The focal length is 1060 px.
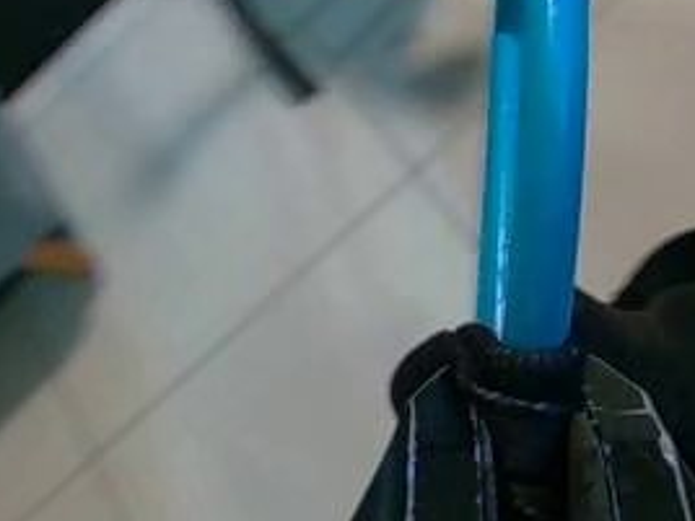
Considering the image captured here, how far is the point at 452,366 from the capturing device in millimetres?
95

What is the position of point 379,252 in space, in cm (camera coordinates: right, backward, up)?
(3.7, -119.9, 1.0)

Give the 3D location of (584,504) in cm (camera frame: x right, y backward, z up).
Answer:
(1.9, -8.3, -1.9)

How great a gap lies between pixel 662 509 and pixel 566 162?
32 millimetres

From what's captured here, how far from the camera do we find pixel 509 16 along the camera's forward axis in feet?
0.34

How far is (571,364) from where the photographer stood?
9.2 centimetres

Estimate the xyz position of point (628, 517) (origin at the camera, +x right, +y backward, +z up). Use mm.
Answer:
(21, -77, -19)

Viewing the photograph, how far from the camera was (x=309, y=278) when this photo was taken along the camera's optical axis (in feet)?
4.03

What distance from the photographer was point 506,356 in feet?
0.30

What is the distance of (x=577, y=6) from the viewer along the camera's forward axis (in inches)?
3.69

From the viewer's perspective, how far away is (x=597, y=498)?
8.0cm

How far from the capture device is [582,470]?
0.277 ft

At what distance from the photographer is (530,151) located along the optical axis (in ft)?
0.30
